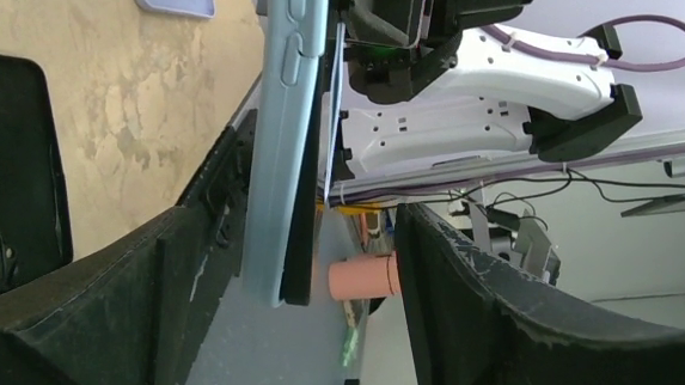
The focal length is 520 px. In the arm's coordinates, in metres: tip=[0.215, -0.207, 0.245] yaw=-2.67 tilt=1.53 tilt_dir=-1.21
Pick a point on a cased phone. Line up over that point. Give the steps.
Cased phone: at (289, 74)
Going straight down, the gripper lands: left of the picture
Offset right in the picture ≈ -0.052 m (as if seen from straight overhead; perspective puts the point's pixel right of the landing spot)
Offset up in the picture ≈ 0.004 m
Picture right, in the arm's axes = (cos(yaw), sin(yaw)) = (cos(-2.67), sin(-2.67)) = (-0.891, -0.454)
Picture up, in the arm's axes = (-sin(yaw), cos(yaw)) = (0.454, -0.891)
Move = offset right · picture right + offset up · picture up = -0.052 · (-0.891, -0.454) + 0.004 · (0.454, -0.891) = (0.048, 0.020) m
New position = tip + move = (0.215, -0.207) + (0.048, 0.020) = (0.263, -0.187) m
Length of the move = √(0.048² + 0.020²) = 0.052 m
Lined up before moving (within 0.02 m)? 0.052 ≥ 0.02, so no
